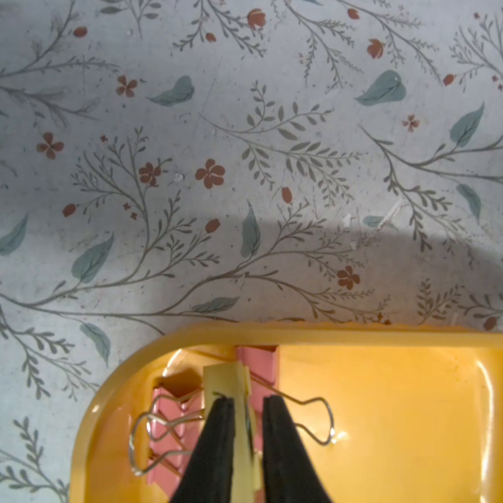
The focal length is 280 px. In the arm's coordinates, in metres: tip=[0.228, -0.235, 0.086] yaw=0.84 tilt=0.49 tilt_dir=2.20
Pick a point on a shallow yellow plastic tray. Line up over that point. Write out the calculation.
Shallow yellow plastic tray: at (497, 418)
Where the gripper would land: (238, 382)
Gap right in the picture ≈ 0.169 m
Gap up in the picture ≈ -0.048 m
Picture right, in the arm's axes = (cos(yaw), sin(yaw)) = (cos(0.84), sin(0.84)) = (0.667, 0.745)
Picture up, in the arm's axes = (-sin(yaw), cos(yaw)) = (-0.745, 0.667)
Move = gap right * picture right + gap up * picture up = 0.169 * (0.667, 0.745) + (-0.048) * (-0.745, 0.667) = (0.148, 0.094) m
Goal = tip + move = (0.228, -0.235) + (0.148, 0.094) = (0.376, -0.141) m
Length of the move = sqrt(0.148^2 + 0.094^2) = 0.175 m
Lined up to begin with (within 0.02 m)? 0.175 >= 0.02, so no
